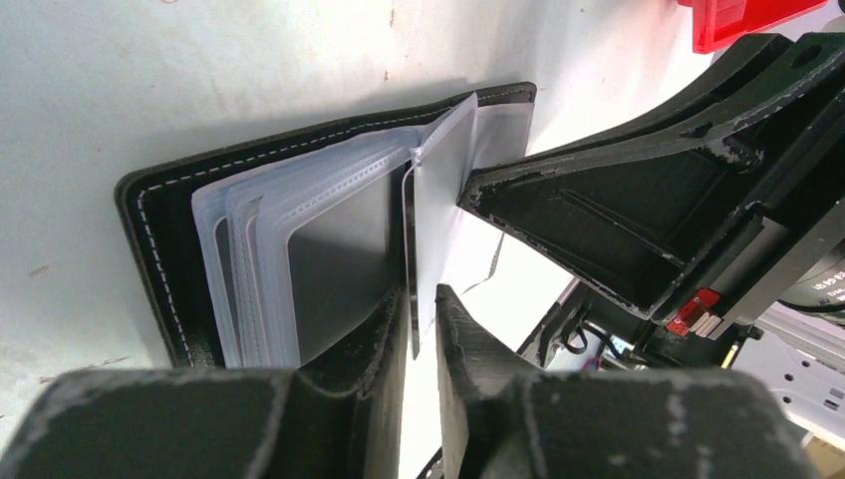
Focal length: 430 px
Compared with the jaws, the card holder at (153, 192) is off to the left.
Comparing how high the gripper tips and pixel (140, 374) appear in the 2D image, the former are higher.
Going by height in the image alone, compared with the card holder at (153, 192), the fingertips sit lower.
